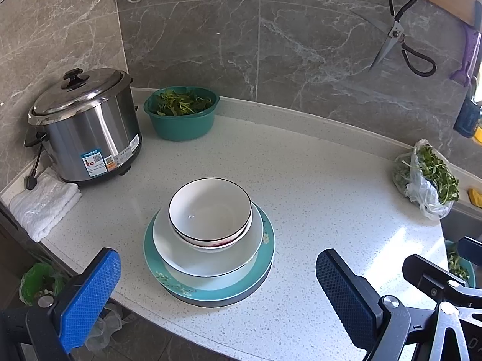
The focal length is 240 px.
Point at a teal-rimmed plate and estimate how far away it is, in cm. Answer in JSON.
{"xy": [252, 279], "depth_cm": 34.0}
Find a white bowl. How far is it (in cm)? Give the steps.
Position in the image: (209, 211)
Edges: (168, 212), (251, 212)
Apparent size = 251 - 168 = 83 px
Real size ≈ 11.9 cm
Distance = focal length × real size / apparent size = 240 × 11.9 / 83 = 34.4 cm
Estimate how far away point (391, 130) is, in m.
0.54
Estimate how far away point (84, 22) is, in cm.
46.8
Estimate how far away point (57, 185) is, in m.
0.47
